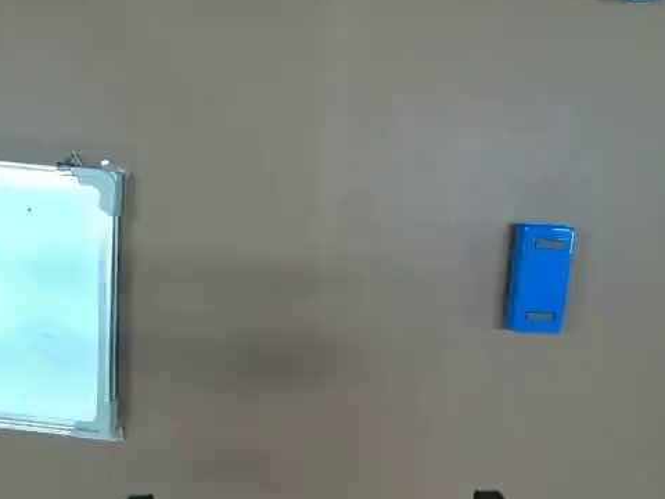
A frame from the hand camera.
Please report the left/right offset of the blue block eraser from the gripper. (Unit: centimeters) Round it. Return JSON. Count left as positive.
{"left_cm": -20}

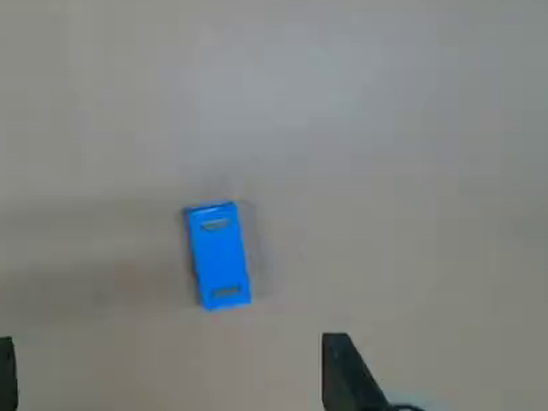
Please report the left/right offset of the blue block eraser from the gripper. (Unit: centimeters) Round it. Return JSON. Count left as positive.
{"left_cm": -2}

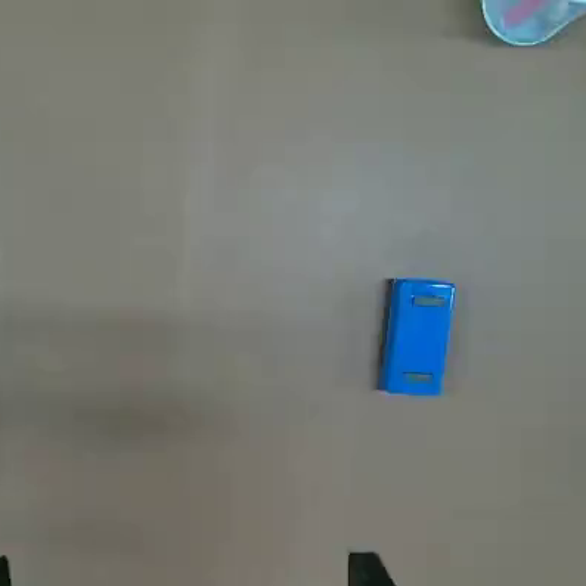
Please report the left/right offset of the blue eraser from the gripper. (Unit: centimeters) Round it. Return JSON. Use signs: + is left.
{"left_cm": -20}

